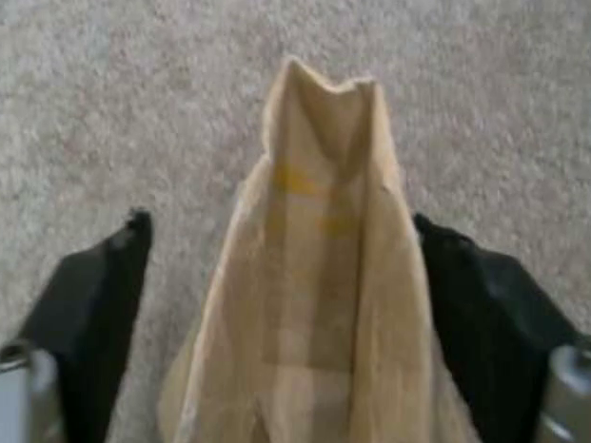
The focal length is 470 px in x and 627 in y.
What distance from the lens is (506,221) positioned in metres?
0.17

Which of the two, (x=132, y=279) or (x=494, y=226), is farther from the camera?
(x=494, y=226)

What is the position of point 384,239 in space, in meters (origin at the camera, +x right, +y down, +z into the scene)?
(0.020, 0.003, 0.110)

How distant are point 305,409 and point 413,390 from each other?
0.114 feet

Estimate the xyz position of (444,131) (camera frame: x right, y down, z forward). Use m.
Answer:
(0.056, -0.025, 0.185)

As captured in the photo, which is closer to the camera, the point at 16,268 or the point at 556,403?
the point at 556,403

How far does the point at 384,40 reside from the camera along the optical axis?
20.0cm

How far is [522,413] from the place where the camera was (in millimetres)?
84

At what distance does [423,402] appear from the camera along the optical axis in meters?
0.10

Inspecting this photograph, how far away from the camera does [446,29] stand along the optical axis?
0.21 meters

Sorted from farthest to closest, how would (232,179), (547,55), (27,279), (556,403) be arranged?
(547,55) > (232,179) > (27,279) > (556,403)

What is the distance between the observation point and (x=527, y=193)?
0.18 meters

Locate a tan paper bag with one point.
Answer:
(318, 352)

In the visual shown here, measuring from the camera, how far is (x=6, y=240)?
146 millimetres

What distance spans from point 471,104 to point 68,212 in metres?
0.15

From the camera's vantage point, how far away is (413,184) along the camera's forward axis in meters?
0.17

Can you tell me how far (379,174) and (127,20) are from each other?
12.8 centimetres

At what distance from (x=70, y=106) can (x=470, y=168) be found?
0.493 ft
